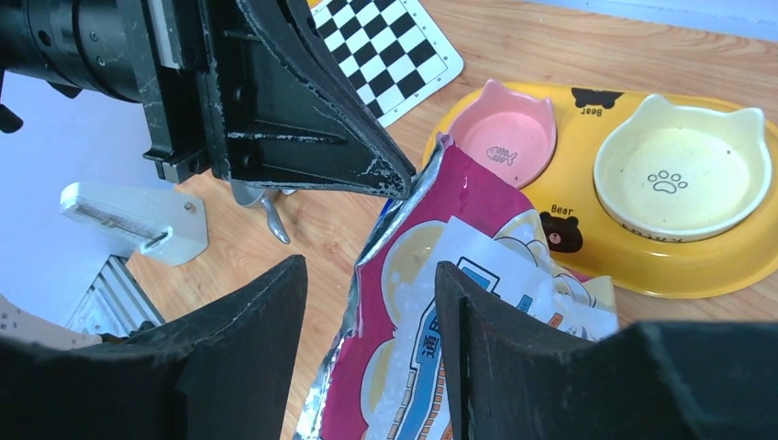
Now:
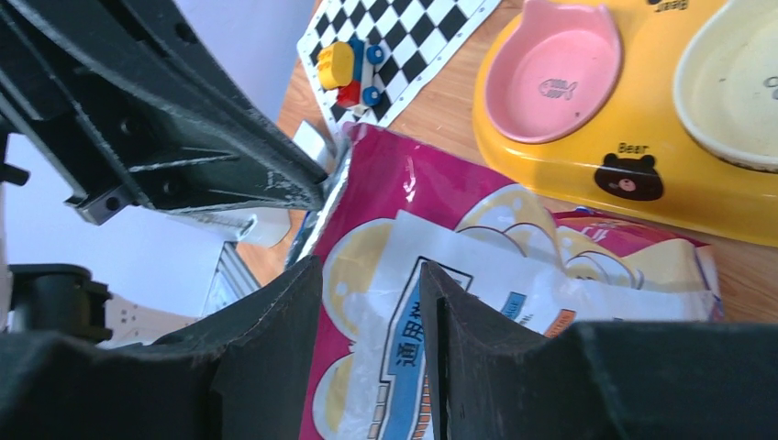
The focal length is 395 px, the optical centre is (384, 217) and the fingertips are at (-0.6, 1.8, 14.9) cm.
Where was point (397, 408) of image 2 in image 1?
[419, 395]
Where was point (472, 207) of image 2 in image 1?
[507, 221]
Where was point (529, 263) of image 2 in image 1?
[539, 272]
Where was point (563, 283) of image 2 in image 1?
[556, 293]
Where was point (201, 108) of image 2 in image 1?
[333, 93]
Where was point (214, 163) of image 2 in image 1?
[316, 144]
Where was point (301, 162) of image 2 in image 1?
[401, 157]
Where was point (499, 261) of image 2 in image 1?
[520, 268]
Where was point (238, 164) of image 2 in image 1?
[341, 148]
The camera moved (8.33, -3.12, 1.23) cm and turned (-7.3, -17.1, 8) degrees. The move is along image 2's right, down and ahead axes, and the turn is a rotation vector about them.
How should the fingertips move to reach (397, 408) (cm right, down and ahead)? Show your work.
Match in image 1: (419, 395)
Lens distortion: small
Without the rotation = (419, 395) rotated by (7.3, 17.1, -8) degrees = (562, 334)
Disparity in x = 562 - 397 = 165 px
Pixels from centre = 562 - 384 = 178 px
Depth = (focal length * move right - pixels from centre * move ahead) / disparity = (395 * 8.33 - 178 * 1.23) / 165 = (3290.35 - 218.94) / 165 = 3071.41 / 165 = 18.6 cm
Right of the camera = (x - centre x) * depth / focal length = (397 - 384) * 18.6 / 395 = 0.6 cm
Down from the camera = (y - centre y) * depth / focal length = (408 - 217) * 18.6 / 395 = 9.0 cm
Offset = (right, down, depth) - fingertips = (0.6, 9.0, 18.6) - (-0.6, 1.8, 14.9) = (1.2, 7.2, 3.7) cm
Between the fingers? no
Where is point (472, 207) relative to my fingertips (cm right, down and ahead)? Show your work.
Match in image 1: (507, 221)
Lens distortion: small
Without the rotation = (507, 221) rotated by (7.3, 17.1, -8) degrees = (652, 137)
Disparity in x = 652 - 472 = 180 px
Pixels from centre = 652 - 384 = 268 px
Depth = (focal length * move right - pixels from centre * move ahead) / disparity = (395 * 8.33 - 268 * 1.23) / 180 = (3290.35 - 329.64) / 180 = 2960.71 / 180 = 16.4 cm
Right of the camera = (x - centre x) * depth / focal length = (472 - 384) * 16.4 / 395 = 3.7 cm
Down from the camera = (y - centre y) * depth / focal length = (207 - 217) * 16.4 / 395 = -0.4 cm
Offset = (right, down, depth) - fingertips = (3.7, -0.4, 16.4) - (-0.6, 1.8, 14.9) = (4.3, -2.2, 1.5) cm
Between the fingers? no
